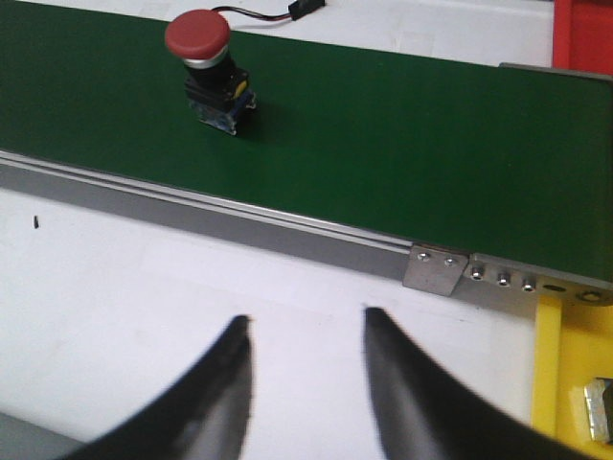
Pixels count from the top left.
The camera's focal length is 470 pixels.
Query: Along the approach vector, what's the offset from the TCP to the yellow tray at (575, 375)?
Result: Around 5.9 in.
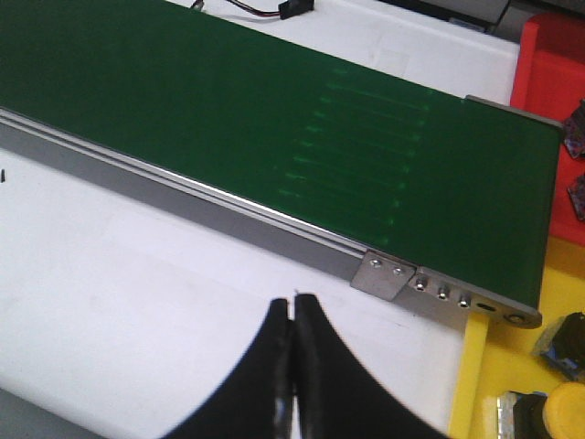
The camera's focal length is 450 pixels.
Query: Along the approach vector, what's the offset from the TCP to the yellow-capped button at (563, 406)?
Result: Around 3.8 in.
